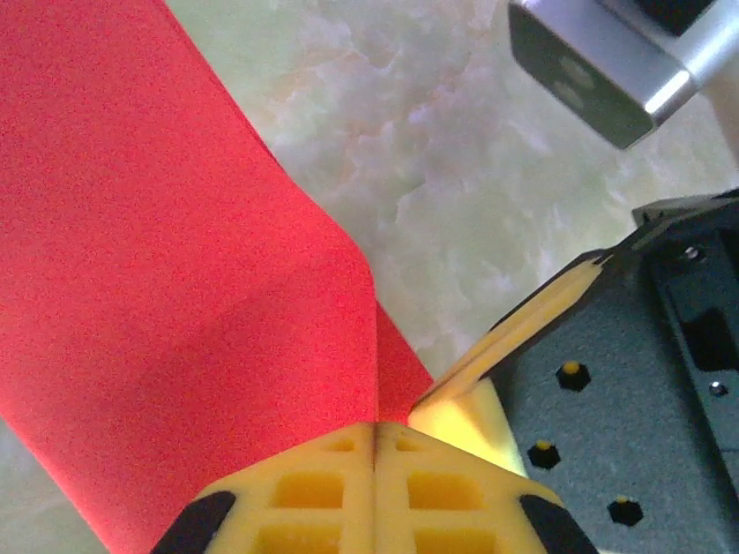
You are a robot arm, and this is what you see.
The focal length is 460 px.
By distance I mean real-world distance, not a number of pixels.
Pixel <378, 354> from pixel <166, 58>, distance? 11.8 cm
Range to pixel <92, 44>? 13.5 cm
So how far is pixel <583, 166> from pixel <609, 468>? 20.3 cm
Q: distance between pixel <393, 249> and pixel <550, 214>? 9.9 cm
What's the distance from my viewpoint to pixel <166, 58>? 14.5 cm
Give me the depth of pixel <609, 468>. 8.6 cm
